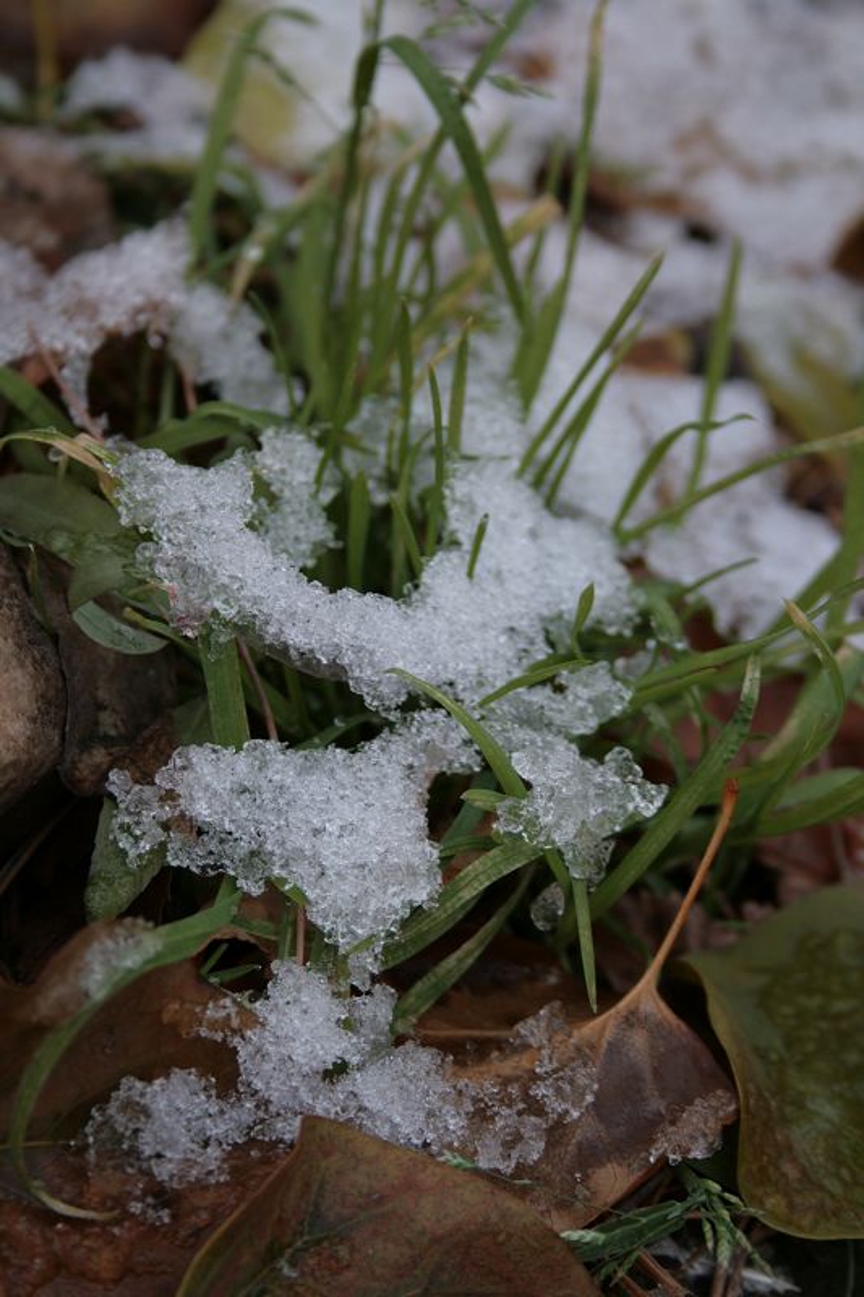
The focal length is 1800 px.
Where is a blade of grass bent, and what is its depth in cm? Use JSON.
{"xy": [683, 798], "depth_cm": 25.5}
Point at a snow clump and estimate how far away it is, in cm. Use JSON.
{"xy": [307, 822], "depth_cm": 24.7}
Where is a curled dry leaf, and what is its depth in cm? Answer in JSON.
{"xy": [613, 1087], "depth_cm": 24.9}
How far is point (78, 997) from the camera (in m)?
0.224
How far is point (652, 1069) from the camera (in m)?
0.251
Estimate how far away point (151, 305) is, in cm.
31.8
